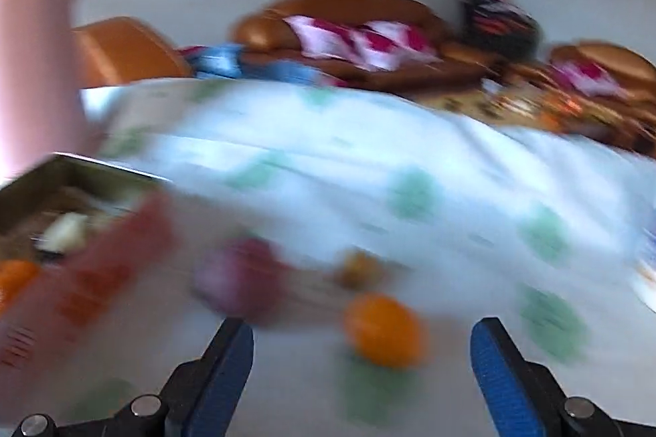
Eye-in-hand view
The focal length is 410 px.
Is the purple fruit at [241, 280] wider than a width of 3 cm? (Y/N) Y.
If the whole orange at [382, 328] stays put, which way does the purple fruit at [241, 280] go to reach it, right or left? right
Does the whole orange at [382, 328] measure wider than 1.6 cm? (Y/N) Y.
